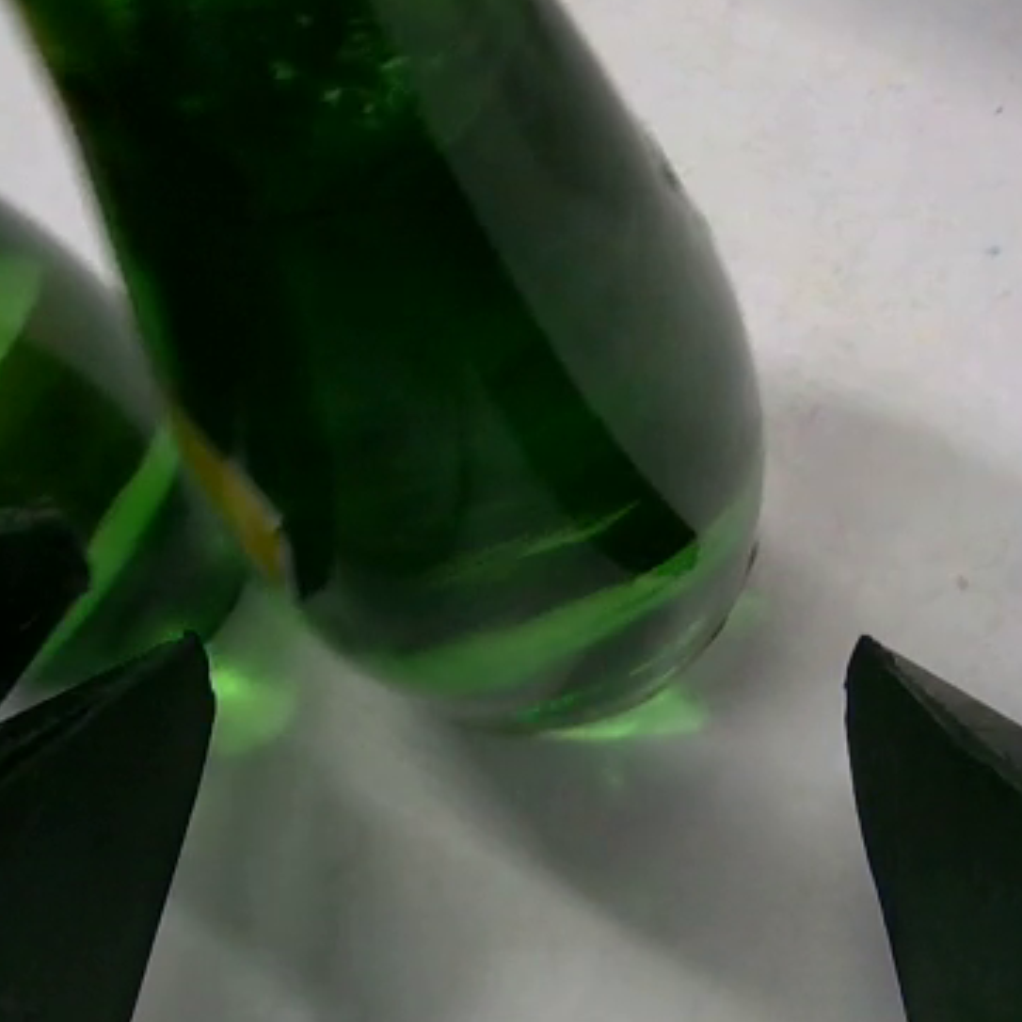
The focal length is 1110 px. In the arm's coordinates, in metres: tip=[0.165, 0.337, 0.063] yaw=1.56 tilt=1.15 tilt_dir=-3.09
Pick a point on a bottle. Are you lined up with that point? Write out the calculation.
Bottle: at (441, 328)
Going straight down, the gripper lands at: (522, 674)
Offset right in the picture ≈ 0.009 m, after correcting for the viewing angle (in raw pixels, the point is left of the landing spot)
Offset up in the picture ≈ 0.011 m
Picture right, in the arm's axes = (cos(yaw), sin(yaw)) = (cos(1.56), sin(1.56)) = (0.011, 1.000)
Picture up, in the arm's axes = (-sin(yaw), cos(yaw)) = (-1.000, 0.011)
Move = offset right · picture right + offset up · picture up = 0.009 · (0.011, 1.000) + 0.011 · (-1.000, 0.011) = (-0.011, 0.009) m
Target = tip + move = (0.165, 0.337) + (-0.011, 0.009) = (0.154, 0.346) m
Distance to move = √((-0.011)² + 0.009²) = 0.014 m
Lined up (within 0.02 m)? 0.014 < 0.02, so yes
